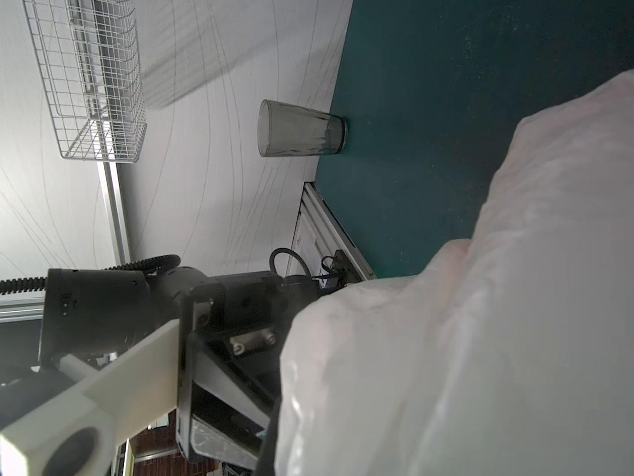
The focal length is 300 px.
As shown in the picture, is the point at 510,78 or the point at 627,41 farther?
the point at 510,78

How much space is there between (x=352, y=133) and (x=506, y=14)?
0.840 ft

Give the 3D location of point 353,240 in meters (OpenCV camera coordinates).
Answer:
(0.059, 0.003, 0.509)

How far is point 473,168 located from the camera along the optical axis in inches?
12.14

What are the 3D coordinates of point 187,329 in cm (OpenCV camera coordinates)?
(-6.3, 4.2, 14.3)

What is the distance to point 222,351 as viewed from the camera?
138 mm

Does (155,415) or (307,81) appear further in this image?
(307,81)

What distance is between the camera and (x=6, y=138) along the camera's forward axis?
471mm

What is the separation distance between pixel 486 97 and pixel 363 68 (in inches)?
9.44

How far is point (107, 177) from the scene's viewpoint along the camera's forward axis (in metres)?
0.54

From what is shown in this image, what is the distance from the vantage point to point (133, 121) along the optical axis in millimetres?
503

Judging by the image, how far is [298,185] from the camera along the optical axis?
2.309 feet

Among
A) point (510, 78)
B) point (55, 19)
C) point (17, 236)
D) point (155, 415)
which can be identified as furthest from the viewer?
point (17, 236)

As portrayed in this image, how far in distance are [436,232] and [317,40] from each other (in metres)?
0.40

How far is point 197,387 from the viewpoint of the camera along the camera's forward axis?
14.0cm

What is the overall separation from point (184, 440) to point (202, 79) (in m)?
0.54

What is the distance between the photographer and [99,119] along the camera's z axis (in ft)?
1.57

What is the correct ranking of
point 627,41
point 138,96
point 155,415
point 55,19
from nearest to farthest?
point 155,415
point 627,41
point 55,19
point 138,96

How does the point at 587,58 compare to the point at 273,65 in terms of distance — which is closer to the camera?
the point at 587,58

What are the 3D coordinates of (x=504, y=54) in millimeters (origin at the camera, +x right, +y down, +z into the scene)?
(161, -148, 281)

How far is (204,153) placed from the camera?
0.60 m

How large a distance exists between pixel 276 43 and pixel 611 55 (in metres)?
0.46

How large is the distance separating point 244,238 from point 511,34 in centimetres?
60.3
